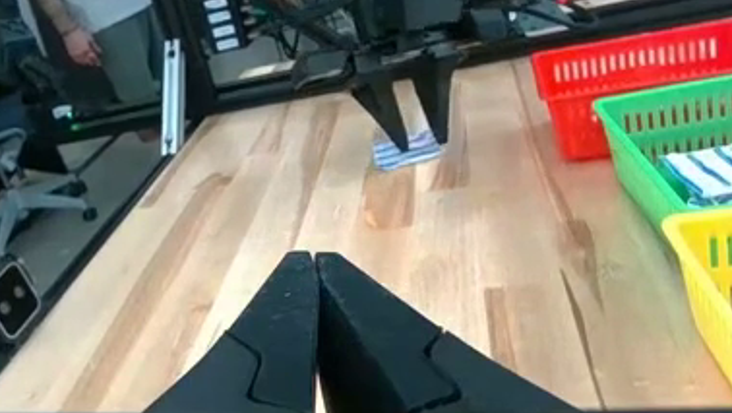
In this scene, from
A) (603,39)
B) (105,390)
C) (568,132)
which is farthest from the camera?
(603,39)

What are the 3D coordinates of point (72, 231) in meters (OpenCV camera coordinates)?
(-1.315, 0.116, 2.675)

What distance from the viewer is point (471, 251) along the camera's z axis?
0.423 meters

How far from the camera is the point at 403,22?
50.0 cm

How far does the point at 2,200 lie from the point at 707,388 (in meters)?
3.175

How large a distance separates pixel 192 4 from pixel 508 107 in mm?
409

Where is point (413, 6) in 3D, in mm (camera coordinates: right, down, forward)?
(35, -152, 487)

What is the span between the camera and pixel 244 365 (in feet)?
0.216

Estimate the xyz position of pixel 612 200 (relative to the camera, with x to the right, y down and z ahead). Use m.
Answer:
(0.159, -0.004, 0.444)

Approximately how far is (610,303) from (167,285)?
11.53 inches

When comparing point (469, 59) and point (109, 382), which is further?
point (469, 59)

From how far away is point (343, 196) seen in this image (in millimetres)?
525

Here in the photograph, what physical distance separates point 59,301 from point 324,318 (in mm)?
452

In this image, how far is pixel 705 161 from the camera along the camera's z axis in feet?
1.362

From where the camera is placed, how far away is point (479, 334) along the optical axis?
354mm

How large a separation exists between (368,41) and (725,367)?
33.9 cm

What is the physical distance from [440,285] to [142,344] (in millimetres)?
195

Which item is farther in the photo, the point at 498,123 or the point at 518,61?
the point at 518,61

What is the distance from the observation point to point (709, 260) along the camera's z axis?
1.037ft

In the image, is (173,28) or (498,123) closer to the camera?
(498,123)

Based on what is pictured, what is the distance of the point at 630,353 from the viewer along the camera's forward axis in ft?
1.066

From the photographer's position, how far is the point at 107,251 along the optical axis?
0.526m

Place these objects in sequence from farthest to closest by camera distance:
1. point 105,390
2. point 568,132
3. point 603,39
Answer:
1. point 603,39
2. point 568,132
3. point 105,390
